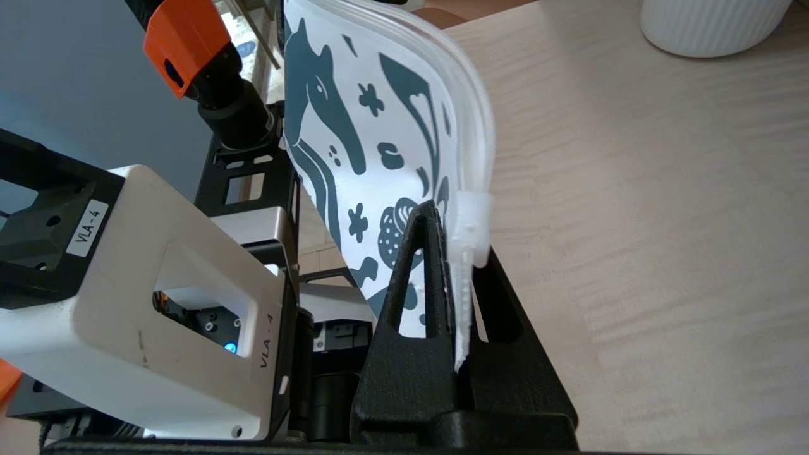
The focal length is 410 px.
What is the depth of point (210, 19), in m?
0.523
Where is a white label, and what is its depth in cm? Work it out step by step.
Position in the image: (83, 239)
Opposite edges: (74, 255), (101, 202)
Apparent size = √((101 − 74)² + (255 − 202)²) = 59 px
Real size ≈ 3.9 cm
Depth = focal length × real size / apparent size = 410 × 3.9 / 59 = 27.1 cm
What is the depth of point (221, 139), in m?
0.628
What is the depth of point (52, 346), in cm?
23.7
